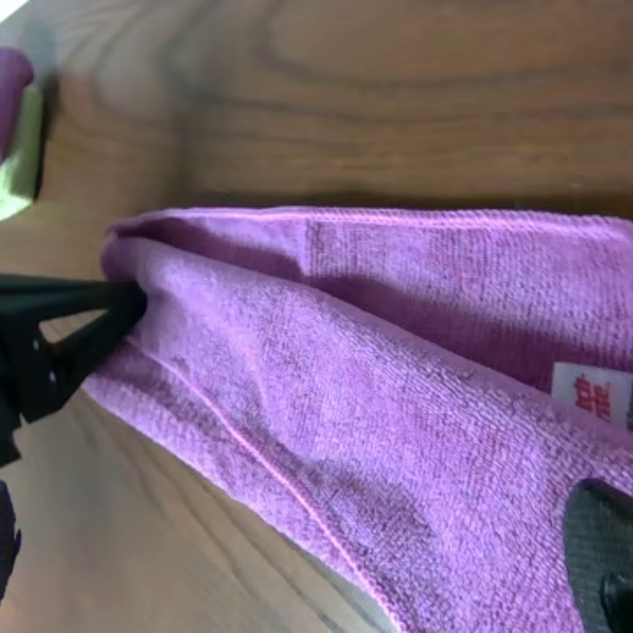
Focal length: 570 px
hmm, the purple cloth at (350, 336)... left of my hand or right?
Right, judging by the image.
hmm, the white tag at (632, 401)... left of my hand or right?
Right, judging by the image.
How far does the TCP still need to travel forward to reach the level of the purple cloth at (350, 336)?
Approx. 9.3 centimeters.
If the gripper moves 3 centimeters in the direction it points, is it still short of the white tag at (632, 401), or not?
Yes
